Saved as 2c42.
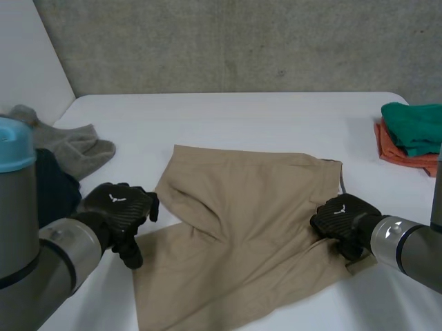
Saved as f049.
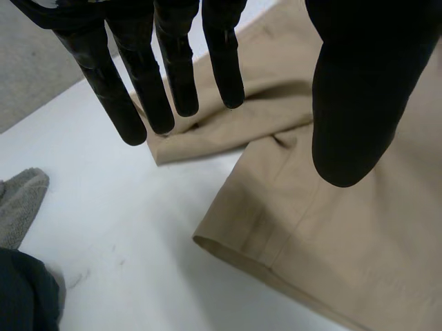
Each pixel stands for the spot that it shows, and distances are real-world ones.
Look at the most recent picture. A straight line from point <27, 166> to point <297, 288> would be 48.8 cm long.
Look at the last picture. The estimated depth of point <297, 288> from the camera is 20.0 cm.
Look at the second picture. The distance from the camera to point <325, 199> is 23.0 cm.
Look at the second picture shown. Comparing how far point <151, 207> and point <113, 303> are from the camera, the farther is point <151, 207>.
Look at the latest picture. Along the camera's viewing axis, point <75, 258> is 29.2 cm out.
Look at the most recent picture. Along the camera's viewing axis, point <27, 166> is 47.1 cm out.
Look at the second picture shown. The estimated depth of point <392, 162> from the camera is 22.5 cm.
